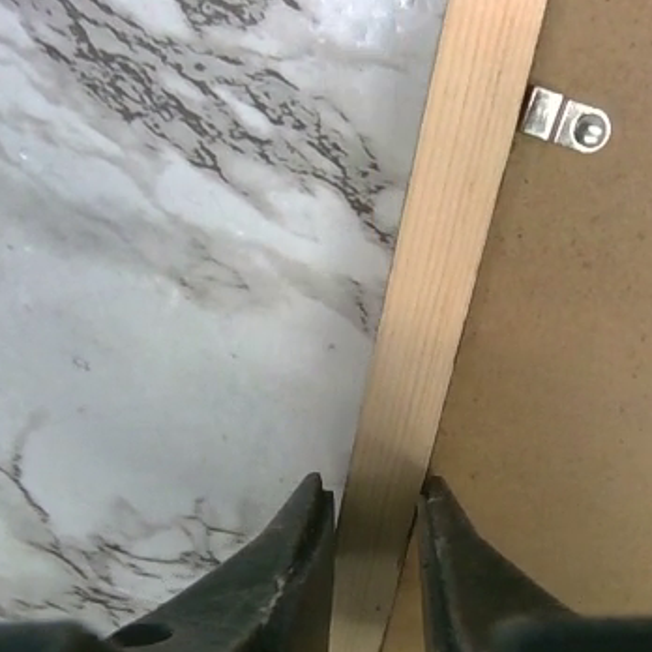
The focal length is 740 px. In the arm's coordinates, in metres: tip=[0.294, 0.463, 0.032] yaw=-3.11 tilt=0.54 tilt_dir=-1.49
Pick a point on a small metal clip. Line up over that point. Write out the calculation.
Small metal clip: pixel (559, 120)
Spot straight below the gripper: (389, 495)
Gap right in the picture ~ 0.031 m
Gap up in the picture ~ 0.071 m
Picture right, in the arm's axes = (cos(yaw), sin(yaw)) = (cos(-3.11), sin(-3.11)) = (-1.000, -0.032)
Picture up, in the arm's axes = (-sin(yaw), cos(yaw)) = (0.032, -1.000)
Move = gap right * picture right + gap up * picture up = 0.031 * (-1.000, -0.032) + 0.071 * (0.032, -1.000) = (-0.029, -0.072) m
Goal = tip + move = (0.294, 0.463) + (-0.029, -0.072) = (0.265, 0.391) m
Distance to move = sqrt((-0.029)**2 + (-0.072)**2) = 0.078 m
Already lined up (within 0.02 m)? 0.078 >= 0.02, so no
